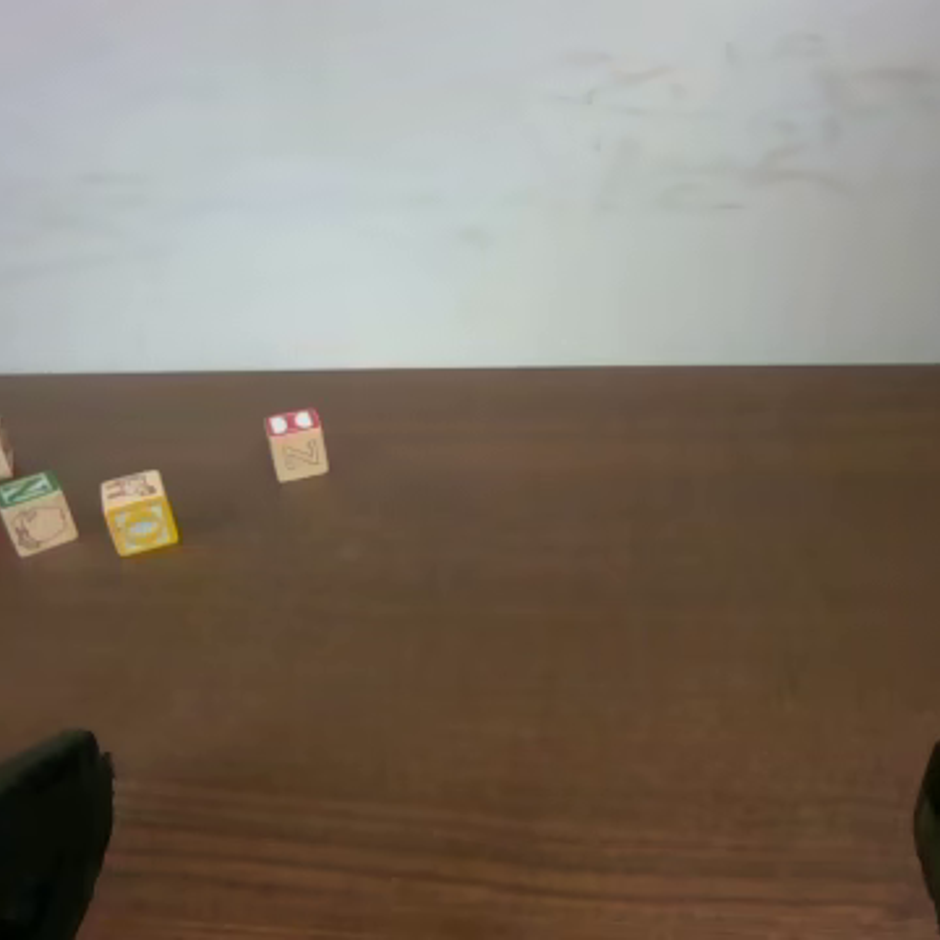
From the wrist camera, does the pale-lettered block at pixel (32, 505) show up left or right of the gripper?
left
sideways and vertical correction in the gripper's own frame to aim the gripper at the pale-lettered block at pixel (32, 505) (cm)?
left 24.9, down 12.8
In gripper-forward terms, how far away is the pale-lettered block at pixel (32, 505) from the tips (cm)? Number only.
31.4
